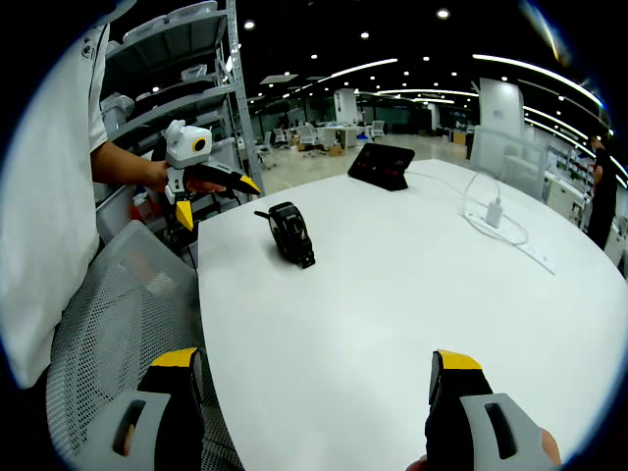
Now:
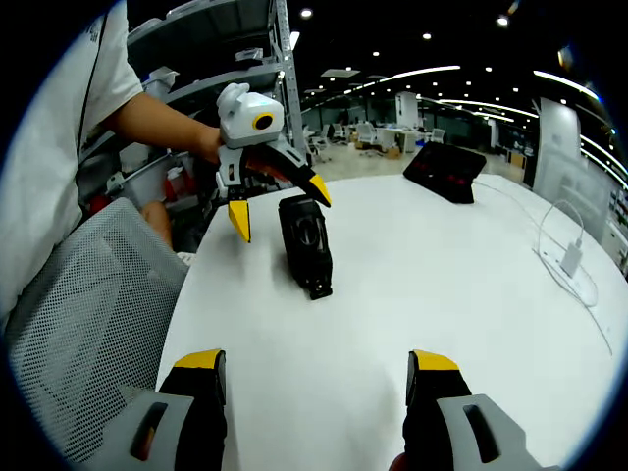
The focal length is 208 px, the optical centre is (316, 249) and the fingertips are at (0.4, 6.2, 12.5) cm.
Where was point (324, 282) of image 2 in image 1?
[309, 256]
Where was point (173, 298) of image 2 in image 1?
[191, 298]
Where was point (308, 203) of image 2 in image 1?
[291, 207]
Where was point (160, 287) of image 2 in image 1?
[179, 290]
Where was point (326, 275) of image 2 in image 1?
[309, 251]
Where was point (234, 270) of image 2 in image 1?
[235, 267]
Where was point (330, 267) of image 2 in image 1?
[310, 246]
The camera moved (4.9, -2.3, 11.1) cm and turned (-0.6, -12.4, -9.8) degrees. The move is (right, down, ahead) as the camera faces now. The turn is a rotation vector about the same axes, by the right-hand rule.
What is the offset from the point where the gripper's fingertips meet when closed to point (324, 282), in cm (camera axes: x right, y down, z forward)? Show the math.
In image 1: (309, 256)
Lens distortion: small
With the camera's turn undone = (309, 256) rotated by (0.6, 12.4, 9.8) degrees = (353, 256)
Disparity in x = 353 - 324 = 29 px
Pixels from centre = 353 - 316 = 37 px
Depth = (focal length × move right - pixels from centre × move ahead) / disparity = (208 × 4.9 - 37 × 11.1) / 29 = (1019.2 - 410.7) / 29 = 608.5 / 29 = 21.0 cm
Right of the camera = (x - centre x) × depth / focal length = (324 - 316) × 21.0 / 208 = 0.8 cm
Down from the camera = (y - centre y) × depth / focal length = (282 - 249) × 21.0 / 208 = 3.3 cm
Offset = (right, down, depth) - fingertips = (0.8, 3.3, 21.0) - (0.4, 6.2, 12.5) = (0.4, -2.9, 8.5) cm
Between the fingers? no
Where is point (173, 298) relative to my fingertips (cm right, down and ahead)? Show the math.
In image 1: (191, 298)
Lens distortion: too large to triangulate
Depth ≈ 24.8 cm
Right of the camera ≈ -21.3 cm
Down from the camera ≈ 7.2 cm
Offset = (right, down, depth) - fingertips = (-21.3, 7.2, 24.8) - (0.4, 6.2, 12.5) = (-21.7, 1.0, 12.3) cm
Between the fingers? no
